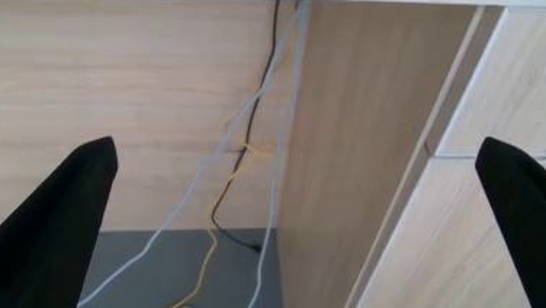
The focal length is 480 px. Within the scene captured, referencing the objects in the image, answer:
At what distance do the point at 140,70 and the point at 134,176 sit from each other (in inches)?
11.72

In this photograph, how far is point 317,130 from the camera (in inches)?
29.41

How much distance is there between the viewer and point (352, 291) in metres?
0.566

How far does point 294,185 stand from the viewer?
3.119 feet

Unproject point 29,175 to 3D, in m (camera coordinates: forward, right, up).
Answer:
(1.056, -0.549, -0.048)

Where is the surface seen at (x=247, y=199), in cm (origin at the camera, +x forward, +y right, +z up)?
(115.6, -6.4, -11.3)

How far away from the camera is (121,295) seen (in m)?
1.100

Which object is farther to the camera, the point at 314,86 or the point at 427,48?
the point at 314,86

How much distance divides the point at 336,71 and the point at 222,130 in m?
0.409

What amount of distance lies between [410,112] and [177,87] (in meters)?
0.595

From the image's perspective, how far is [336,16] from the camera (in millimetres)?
642

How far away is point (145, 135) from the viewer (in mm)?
998

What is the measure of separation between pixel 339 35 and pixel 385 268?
305mm

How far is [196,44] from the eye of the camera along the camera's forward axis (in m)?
0.849

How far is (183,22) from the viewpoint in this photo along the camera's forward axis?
2.684 ft

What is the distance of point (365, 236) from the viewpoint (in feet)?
1.716

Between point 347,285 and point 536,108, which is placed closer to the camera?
point 536,108

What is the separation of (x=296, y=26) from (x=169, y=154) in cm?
42.2

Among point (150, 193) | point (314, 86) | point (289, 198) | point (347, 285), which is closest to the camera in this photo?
point (347, 285)

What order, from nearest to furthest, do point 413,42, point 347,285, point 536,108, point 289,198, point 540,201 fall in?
point 540,201 < point 536,108 < point 413,42 < point 347,285 < point 289,198

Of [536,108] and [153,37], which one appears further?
[153,37]

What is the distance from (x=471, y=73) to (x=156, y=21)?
0.618 metres

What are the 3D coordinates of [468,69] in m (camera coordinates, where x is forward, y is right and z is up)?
(0.323, 0.130, 0.057)
